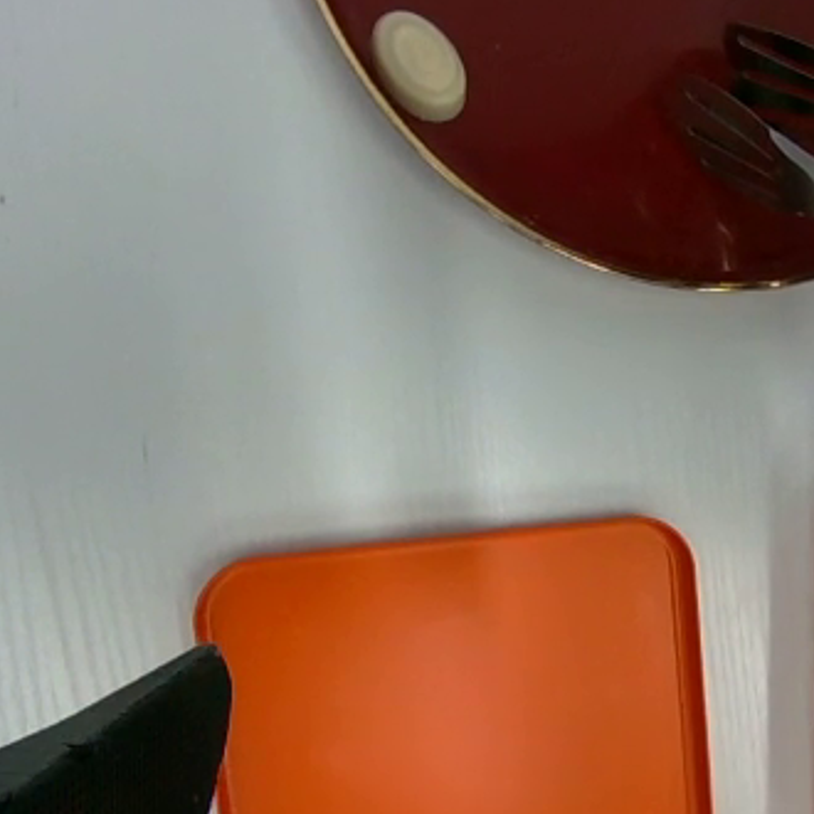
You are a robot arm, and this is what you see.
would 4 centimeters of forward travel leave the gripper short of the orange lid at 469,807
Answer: Yes.
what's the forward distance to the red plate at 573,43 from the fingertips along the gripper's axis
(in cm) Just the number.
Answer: 28.5
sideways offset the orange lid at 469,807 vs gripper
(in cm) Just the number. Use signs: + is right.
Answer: -2.5
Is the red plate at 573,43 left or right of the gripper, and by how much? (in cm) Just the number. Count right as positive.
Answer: 1.6
